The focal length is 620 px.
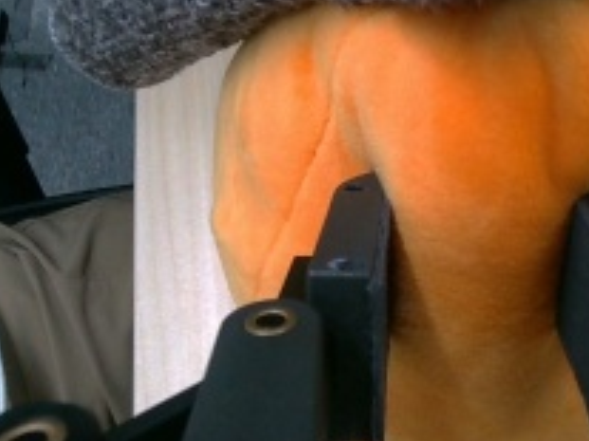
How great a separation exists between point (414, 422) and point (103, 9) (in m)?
0.107

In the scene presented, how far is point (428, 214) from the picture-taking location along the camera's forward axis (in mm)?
85

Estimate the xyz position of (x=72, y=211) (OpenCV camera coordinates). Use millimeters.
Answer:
(-118, -6, 366)

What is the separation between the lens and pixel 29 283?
32.3 cm

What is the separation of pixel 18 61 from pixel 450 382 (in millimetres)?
1380

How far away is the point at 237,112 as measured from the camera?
4.89 inches

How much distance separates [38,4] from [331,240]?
1492mm

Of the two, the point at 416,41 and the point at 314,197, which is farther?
the point at 314,197

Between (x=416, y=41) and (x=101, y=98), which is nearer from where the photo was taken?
(x=416, y=41)

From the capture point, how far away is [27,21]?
53.99 inches

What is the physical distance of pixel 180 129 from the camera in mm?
259

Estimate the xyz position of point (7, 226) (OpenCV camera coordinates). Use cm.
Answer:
(-14.7, 0.2, 35.9)

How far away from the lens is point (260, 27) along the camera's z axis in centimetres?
11.4

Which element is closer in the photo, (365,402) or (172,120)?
(365,402)

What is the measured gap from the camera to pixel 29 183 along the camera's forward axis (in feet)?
1.678

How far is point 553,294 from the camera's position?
9.0 cm

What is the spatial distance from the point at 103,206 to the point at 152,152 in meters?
0.116
